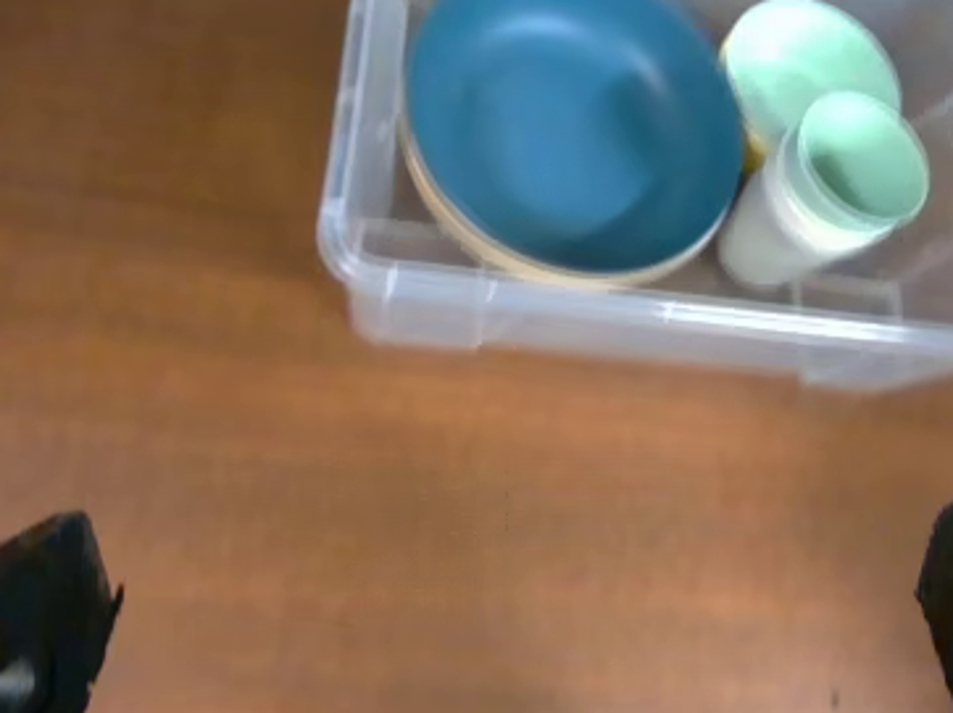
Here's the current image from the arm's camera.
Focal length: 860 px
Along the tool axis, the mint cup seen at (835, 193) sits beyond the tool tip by 14.6 in.
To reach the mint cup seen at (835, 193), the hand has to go right.
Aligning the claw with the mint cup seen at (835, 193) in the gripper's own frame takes 6.7 in right and 4.2 in down.
